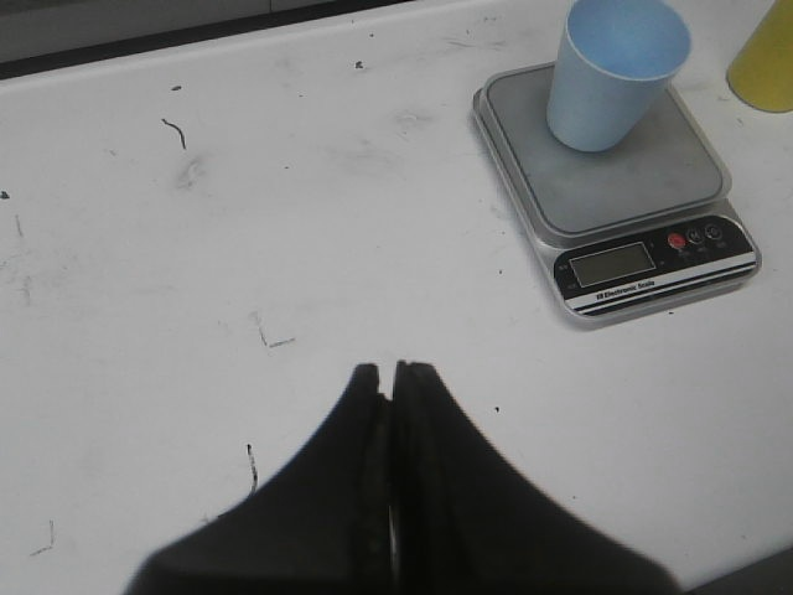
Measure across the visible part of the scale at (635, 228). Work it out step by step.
Physical size ≈ 14.7 cm
Opposite edges: (523, 222), (706, 140)
Size in pixels = sqrt((706 - 523)^2 + (222 - 140)^2) = 201 px
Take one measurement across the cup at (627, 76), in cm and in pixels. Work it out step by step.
Physical size ≈ 6.4 cm
Opposite edges: (557, 60), (665, 85)
Size in pixels = sqrt((665 - 557)^2 + (85 - 60)^2) = 111 px
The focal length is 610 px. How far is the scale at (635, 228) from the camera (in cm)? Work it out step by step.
Distance from the camera = focal length * physical size / size in pixels = 610 * 14.7 / 201 = 44.6 cm
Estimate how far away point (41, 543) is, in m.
0.334
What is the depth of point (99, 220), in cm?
42.7
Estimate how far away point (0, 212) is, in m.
0.427
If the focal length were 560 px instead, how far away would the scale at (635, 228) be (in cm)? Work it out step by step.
Distance from the camera = focal length * physical size / size in pixels = 560 * 14.7 / 201 = 41.0 cm
